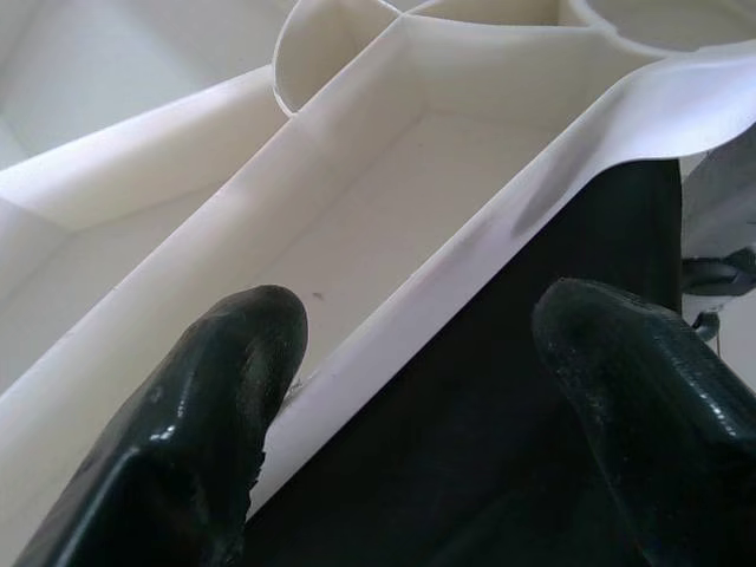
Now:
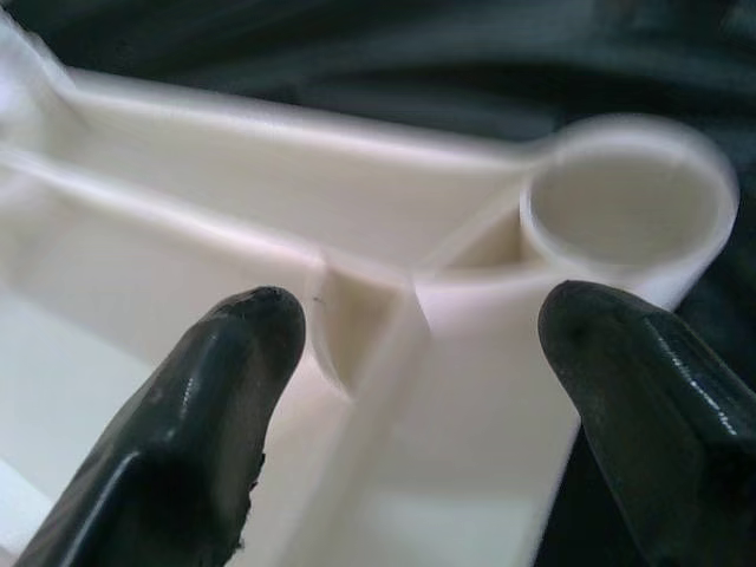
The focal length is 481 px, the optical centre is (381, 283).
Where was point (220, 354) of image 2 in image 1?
on the gripper
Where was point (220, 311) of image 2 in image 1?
on the gripper
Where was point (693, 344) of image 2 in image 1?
on the gripper
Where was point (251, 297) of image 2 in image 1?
on the gripper
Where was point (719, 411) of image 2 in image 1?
on the gripper
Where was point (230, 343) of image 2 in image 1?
on the gripper
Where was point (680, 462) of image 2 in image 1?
on the gripper
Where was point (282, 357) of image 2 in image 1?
on the gripper
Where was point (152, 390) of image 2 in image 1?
on the gripper
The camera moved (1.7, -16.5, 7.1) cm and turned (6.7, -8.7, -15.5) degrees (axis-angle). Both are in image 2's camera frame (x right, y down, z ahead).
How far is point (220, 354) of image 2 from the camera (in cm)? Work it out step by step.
Same point in image 1: it moves with the camera, so can't triangulate
Depth by eye ~ 6.8 cm
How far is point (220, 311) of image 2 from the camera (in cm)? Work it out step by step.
Same point in image 1: it moves with the camera, so can't triangulate
Depth by eye ~ 7.9 cm
